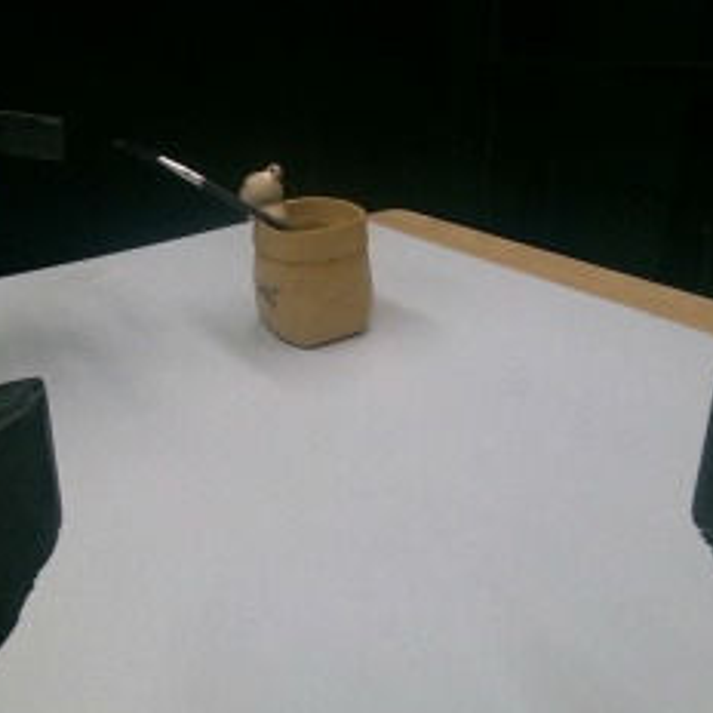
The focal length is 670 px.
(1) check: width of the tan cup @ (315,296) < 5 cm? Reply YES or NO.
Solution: NO
